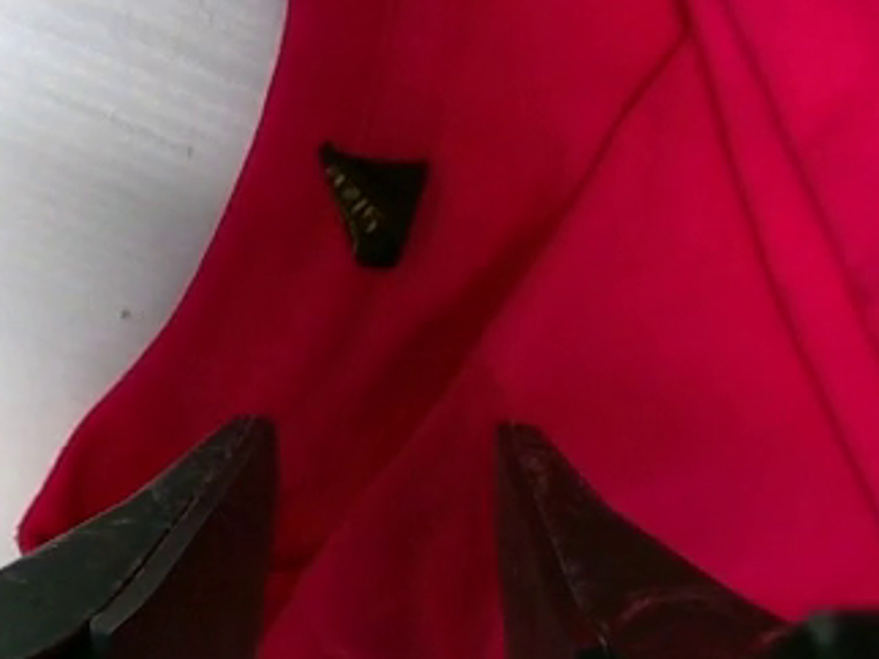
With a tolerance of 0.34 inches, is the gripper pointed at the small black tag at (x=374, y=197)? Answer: No.
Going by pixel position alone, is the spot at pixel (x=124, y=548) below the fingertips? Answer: Yes.
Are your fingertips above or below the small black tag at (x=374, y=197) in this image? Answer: Below.
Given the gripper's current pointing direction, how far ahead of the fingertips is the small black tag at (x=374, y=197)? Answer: Approx. 2.7 centimeters.
